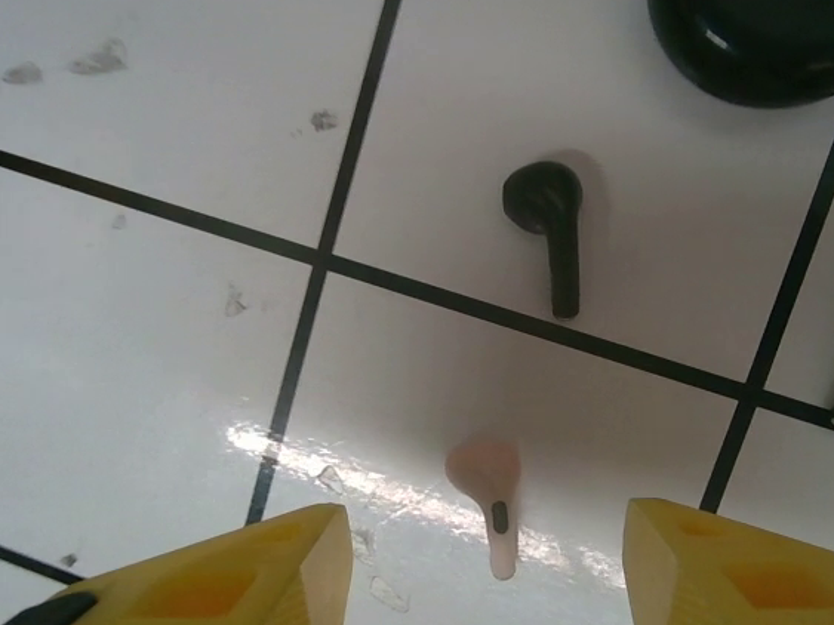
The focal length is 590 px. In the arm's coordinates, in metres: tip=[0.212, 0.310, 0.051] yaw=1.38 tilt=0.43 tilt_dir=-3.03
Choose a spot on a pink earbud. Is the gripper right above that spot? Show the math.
Pink earbud: pixel (491, 498)
Going straight down, the gripper lands at: (509, 458)
Offset right in the image ≈ -0.005 m
Offset up in the image ≈ -0.008 m
Image right, in the arm's axes = (cos(yaw), sin(yaw)) = (cos(1.38), sin(1.38)) = (0.190, 0.982)
Image up, in the arm's axes = (-sin(yaw), cos(yaw)) = (-0.982, 0.190)
Move = offset right × image right + offset up × image up = -0.005 × (0.190, 0.982) + (-0.008) × (-0.982, 0.190) = (0.007, -0.006) m
Target = tip + move = (0.212, 0.310) + (0.007, -0.006) = (0.219, 0.304) m
Length of the move = √(0.007² + (-0.006)²) = 0.009 m
Lined up (within 0.02 m)? 0.009 < 0.02, so yes
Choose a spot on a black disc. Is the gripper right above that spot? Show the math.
Black disc: pixel (784, 12)
Going straight down, the gripper lands at: (509, 458)
Offset right in the image ≈ 0.052 m
Offset up in the image ≈ 0.086 m
Image right, in the arm's axes = (cos(yaw), sin(yaw)) = (cos(1.38), sin(1.38)) = (0.190, 0.982)
Image up, in the arm's axes = (-sin(yaw), cos(yaw)) = (-0.982, 0.190)
Move = offset right × image right + offset up × image up = 0.052 × (0.190, 0.982) + 0.086 × (-0.982, 0.190) = (-0.075, 0.067) m
Target = tip + move = (0.212, 0.310) + (-0.075, 0.067) = (0.137, 0.377) m
Length of the move = √((-0.075)² + 0.067²) = 0.101 m
Lined up (within 0.02 m)? 0.101 ≥ 0.02, so no
